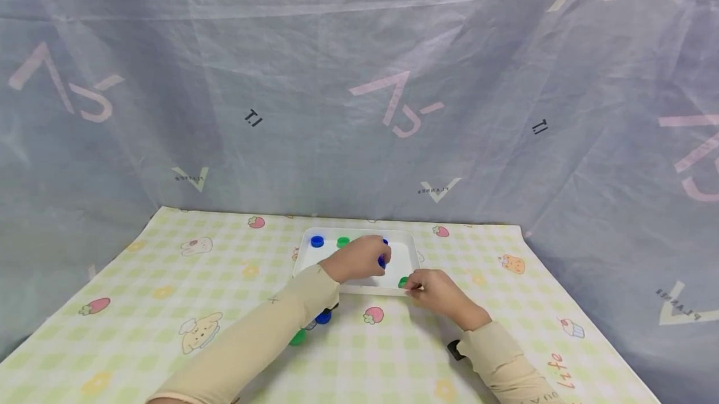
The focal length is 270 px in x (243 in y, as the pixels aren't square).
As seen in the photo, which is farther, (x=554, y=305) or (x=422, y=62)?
(x=554, y=305)

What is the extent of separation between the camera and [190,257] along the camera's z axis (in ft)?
2.037

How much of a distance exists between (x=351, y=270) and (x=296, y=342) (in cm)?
17.4

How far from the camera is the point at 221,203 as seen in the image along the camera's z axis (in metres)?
0.730

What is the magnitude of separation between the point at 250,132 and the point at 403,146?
33.0 centimetres

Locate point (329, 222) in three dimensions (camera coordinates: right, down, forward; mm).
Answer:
(-83, 65, 759)

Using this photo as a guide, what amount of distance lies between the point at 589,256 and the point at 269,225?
30.51 inches

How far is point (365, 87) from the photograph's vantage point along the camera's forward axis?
20.08 inches

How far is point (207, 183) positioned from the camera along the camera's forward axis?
0.691 metres

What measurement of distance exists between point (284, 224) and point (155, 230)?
31.7cm

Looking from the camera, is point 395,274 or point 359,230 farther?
point 359,230

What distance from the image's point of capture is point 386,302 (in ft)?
1.795

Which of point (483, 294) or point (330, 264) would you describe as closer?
point (330, 264)

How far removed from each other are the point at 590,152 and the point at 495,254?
0.327m

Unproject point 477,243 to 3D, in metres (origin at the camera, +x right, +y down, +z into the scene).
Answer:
(0.320, 0.123, 0.734)

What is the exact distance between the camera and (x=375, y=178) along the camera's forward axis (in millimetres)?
671

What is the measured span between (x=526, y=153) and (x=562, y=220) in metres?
0.206

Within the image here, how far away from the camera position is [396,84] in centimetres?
50.5

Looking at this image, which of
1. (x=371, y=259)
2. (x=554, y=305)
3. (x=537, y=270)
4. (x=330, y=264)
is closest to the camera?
(x=330, y=264)

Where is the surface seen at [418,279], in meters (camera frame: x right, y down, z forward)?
(0.108, 0.157, 0.496)

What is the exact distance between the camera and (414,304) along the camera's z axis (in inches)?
21.45

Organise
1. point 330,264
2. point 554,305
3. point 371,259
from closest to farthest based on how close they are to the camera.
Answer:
point 330,264, point 371,259, point 554,305

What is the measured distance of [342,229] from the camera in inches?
29.11
